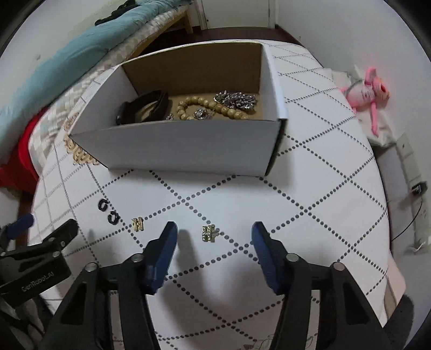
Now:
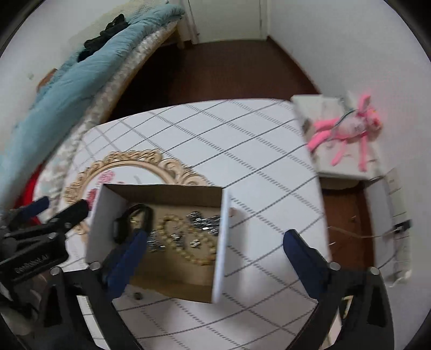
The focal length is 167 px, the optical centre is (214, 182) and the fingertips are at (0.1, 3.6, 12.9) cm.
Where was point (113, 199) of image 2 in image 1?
[123, 86]
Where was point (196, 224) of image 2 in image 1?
[227, 100]
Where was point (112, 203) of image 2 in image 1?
[120, 93]
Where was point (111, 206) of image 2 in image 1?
[119, 95]
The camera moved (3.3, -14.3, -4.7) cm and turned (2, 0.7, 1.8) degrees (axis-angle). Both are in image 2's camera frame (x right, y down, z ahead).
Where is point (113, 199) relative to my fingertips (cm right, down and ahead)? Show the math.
Match in image 1: (123, 86)
Lens distortion: too large to triangulate
Depth by eye: about 21.9 cm
Right of the camera: about -15.3 cm
Down from the camera: about 2.5 cm
From the fingertips = (right, down, depth) - fingertips = (-15.3, 2.5, 21.9) - (0.1, 3.6, 12.9) = (-15.4, -1.1, 9.0) cm
Is that point where the fingertips would close? no
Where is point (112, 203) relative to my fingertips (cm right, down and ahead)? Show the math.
Match in image 1: (120, 93)
Lens distortion: too large to triangulate
Depth by eye: about 21.7 cm
Right of the camera: about -15.4 cm
Down from the camera: about 3.2 cm
From the fingertips = (right, down, depth) - fingertips = (-15.4, 3.2, 21.7) - (0.1, 3.6, 12.9) = (-15.5, -0.4, 8.8) cm
Is that point where the fingertips would close? no
